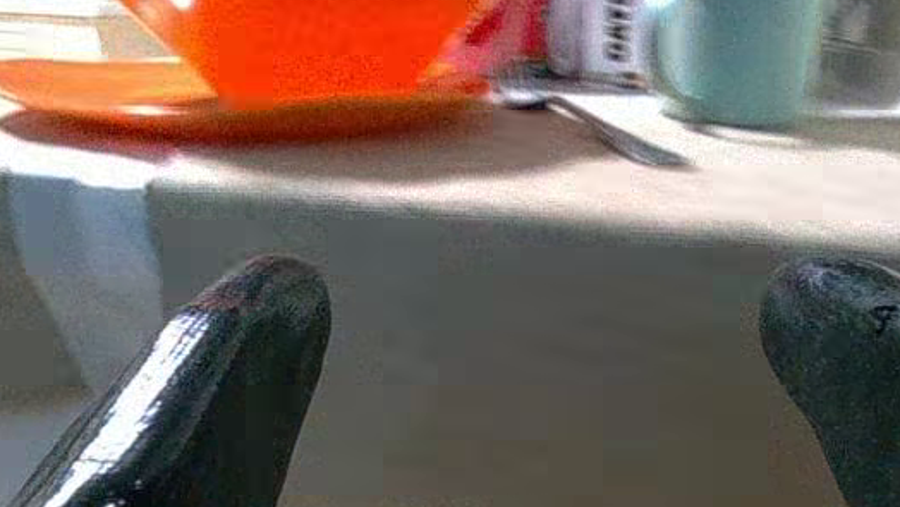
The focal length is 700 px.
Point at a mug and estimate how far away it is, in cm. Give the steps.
Position in the image: (741, 35)
Endpoints: (641, 21), (820, 48)
Span in pixels = sqrt((820 - 641)^2 + (48 - 21)^2) = 181 px
Real span: about 9.0 cm
Distance from the camera = focal length * real span / span in pixels = 700 * 9.0 / 181 = 34.8 cm
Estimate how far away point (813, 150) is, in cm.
29.7
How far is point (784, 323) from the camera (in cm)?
9.7
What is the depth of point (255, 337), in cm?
7.4
